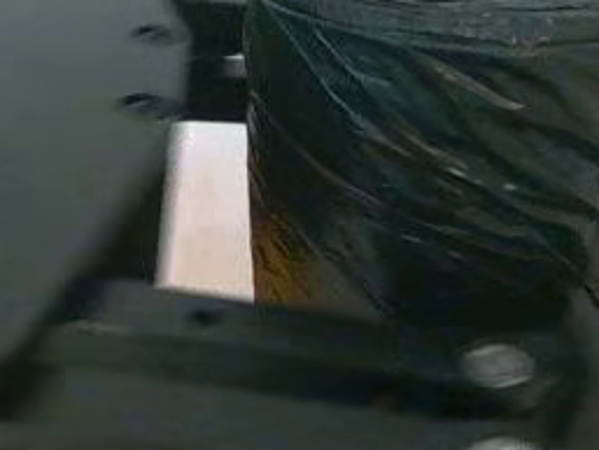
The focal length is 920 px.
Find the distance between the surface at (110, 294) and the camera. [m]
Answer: 0.085 m
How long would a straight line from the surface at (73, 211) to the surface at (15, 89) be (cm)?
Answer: 1.4 cm
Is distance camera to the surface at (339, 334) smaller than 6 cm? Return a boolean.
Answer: false
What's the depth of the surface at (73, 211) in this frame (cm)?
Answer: 9.1 cm
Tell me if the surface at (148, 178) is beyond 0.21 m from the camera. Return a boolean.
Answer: false
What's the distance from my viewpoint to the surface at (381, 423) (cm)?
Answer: 7.9 cm
